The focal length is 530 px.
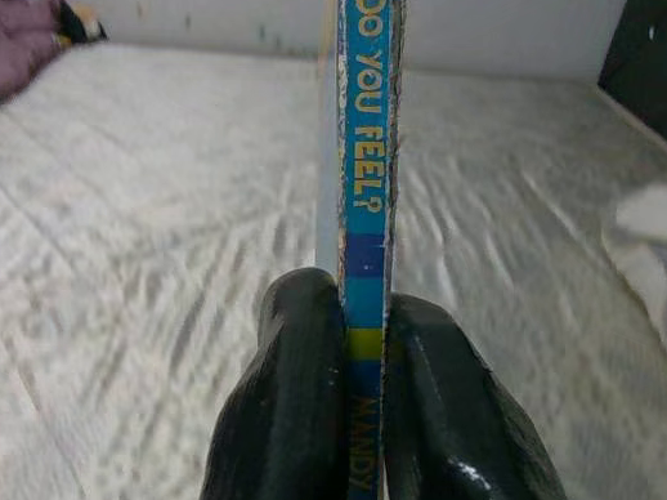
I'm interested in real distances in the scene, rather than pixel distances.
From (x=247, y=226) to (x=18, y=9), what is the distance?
3.191 feet

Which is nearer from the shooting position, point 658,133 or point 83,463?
point 83,463

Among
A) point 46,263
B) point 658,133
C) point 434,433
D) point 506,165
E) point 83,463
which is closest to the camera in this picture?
point 434,433

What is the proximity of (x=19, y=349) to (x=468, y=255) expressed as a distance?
0.512 m

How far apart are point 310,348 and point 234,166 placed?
0.774m

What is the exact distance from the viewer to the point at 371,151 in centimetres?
7.8

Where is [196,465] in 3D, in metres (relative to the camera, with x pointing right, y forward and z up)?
(-0.107, 0.397, -0.168)

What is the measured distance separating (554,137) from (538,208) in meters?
0.301

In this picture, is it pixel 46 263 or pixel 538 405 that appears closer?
pixel 538 405

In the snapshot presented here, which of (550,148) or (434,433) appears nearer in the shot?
(434,433)

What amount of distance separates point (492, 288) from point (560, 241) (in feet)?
0.548

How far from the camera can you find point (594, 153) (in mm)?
968

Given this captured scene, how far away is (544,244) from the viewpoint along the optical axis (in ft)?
2.330

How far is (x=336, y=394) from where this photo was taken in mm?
67

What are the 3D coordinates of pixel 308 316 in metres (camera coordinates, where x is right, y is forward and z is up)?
(-0.004, 0.080, -0.010)

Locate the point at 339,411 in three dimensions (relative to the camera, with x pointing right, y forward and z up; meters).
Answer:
(0.001, 0.065, -0.020)

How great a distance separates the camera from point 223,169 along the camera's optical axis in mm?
807

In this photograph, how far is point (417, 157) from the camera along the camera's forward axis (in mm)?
899

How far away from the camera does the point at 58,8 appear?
47.80 inches

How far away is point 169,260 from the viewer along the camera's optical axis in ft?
2.001

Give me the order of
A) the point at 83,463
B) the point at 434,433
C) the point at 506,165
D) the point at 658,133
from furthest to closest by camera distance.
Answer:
the point at 658,133 > the point at 506,165 > the point at 83,463 > the point at 434,433

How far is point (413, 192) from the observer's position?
0.799 meters

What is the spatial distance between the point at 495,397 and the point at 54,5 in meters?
1.442
